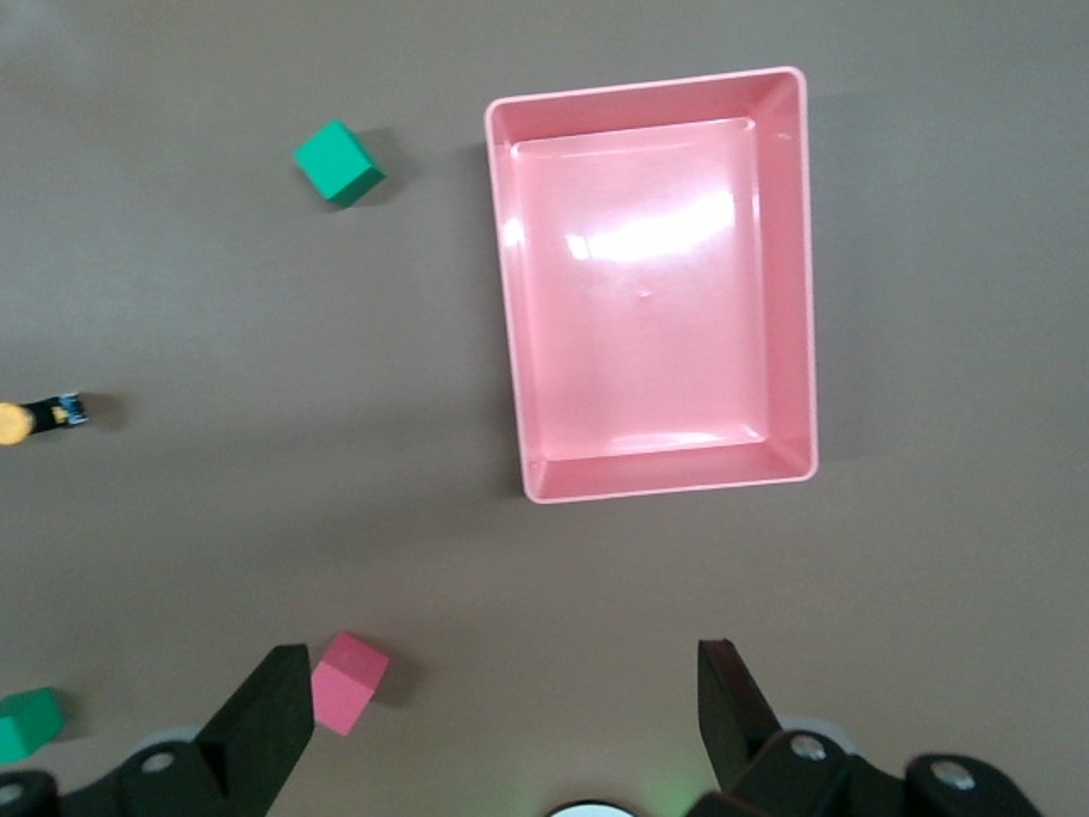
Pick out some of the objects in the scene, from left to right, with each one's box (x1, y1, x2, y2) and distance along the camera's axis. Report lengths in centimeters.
1. small toy figure: [0, 393, 88, 446]; 58.1 cm
2. green cube: [294, 121, 385, 208]; 55.4 cm
3. pink cube: [311, 633, 390, 735]; 63.2 cm
4. pink plastic tray: [485, 68, 817, 502]; 60.0 cm

